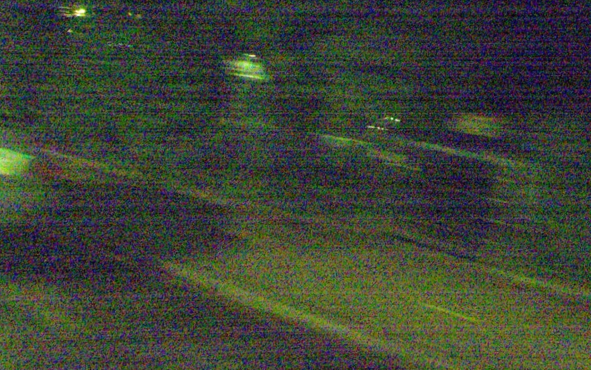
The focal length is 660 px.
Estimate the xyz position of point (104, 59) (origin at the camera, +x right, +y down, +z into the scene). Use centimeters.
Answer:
(-276, -180, 1036)

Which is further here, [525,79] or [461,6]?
[525,79]

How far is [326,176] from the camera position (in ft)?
29.3

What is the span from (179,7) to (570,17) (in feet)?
22.0

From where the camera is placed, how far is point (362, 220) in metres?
7.81

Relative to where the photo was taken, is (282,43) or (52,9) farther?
(52,9)

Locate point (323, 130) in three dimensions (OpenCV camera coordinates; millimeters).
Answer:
(349, -637, 8185)

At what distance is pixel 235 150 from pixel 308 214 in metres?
1.70

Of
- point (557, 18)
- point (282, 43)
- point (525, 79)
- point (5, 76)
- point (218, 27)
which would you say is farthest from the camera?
point (525, 79)

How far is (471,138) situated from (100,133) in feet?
18.5

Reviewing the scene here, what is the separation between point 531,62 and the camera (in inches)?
490

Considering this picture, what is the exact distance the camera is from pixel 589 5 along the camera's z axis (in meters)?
11.6

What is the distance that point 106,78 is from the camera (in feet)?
34.2

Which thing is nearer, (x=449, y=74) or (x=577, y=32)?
(x=449, y=74)

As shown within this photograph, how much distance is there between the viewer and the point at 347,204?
806cm

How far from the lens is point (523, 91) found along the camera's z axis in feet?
41.3

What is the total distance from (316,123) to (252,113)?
2.80 ft

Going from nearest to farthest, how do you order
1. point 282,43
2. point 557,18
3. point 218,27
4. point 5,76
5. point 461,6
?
1. point 461,6
2. point 282,43
3. point 218,27
4. point 557,18
5. point 5,76

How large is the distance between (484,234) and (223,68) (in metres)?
4.52

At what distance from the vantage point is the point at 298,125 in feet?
27.8

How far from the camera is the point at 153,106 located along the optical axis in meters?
9.64

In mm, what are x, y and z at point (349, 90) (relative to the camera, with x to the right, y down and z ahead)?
(610, -1028, 7579)

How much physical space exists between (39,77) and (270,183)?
18.6ft
